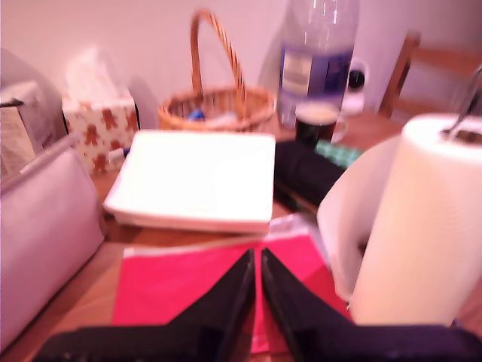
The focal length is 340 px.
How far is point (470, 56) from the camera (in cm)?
78.1
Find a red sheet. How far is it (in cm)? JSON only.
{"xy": [158, 286], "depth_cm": 41.0}
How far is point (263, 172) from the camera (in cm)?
47.8
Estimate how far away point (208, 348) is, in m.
0.061
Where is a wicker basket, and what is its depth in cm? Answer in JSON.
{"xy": [253, 105], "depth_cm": 66.5}
